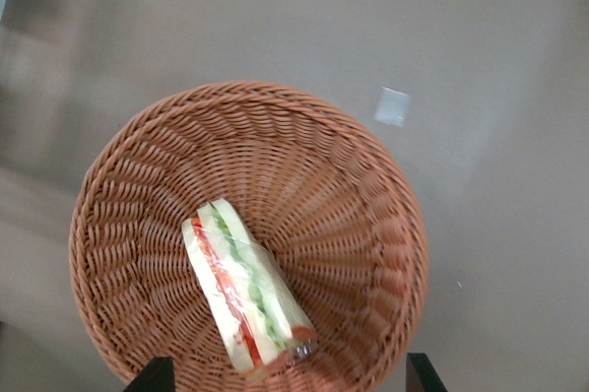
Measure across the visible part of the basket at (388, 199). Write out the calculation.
Real size ≈ 29.4 cm
Edges: (100, 154), (398, 360)
Size in the image = √((398 - 100)² + (360 - 154)²) = 362 px
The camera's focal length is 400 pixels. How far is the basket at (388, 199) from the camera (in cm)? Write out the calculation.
Depth = focal length × real size / size in the image = 400 × 29.4 / 362 = 32.5 cm
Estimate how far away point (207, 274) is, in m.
0.30
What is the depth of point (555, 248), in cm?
36.6
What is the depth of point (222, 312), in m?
0.28
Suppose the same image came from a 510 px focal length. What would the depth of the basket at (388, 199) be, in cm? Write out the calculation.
Depth = focal length × real size / size in the image = 510 × 29.4 / 362 = 41.4 cm
